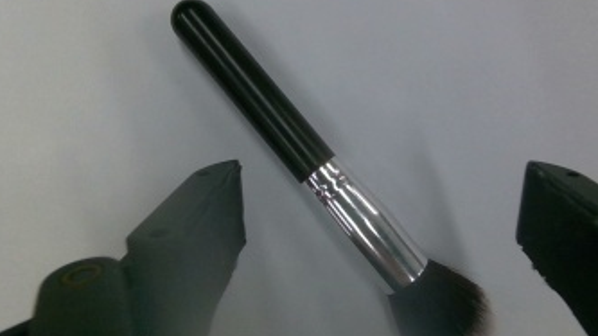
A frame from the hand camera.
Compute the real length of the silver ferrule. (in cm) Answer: The estimated length of the silver ferrule is 5 cm.
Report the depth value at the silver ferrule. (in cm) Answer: From where the picture was taken, the silver ferrule is about 14 cm away.
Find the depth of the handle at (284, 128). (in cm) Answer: The camera depth at the handle at (284, 128) is 14 cm.
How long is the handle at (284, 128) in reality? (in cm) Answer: Judging from the image, the handle at (284, 128) is about 8 cm long.
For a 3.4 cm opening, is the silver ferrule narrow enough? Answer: yes
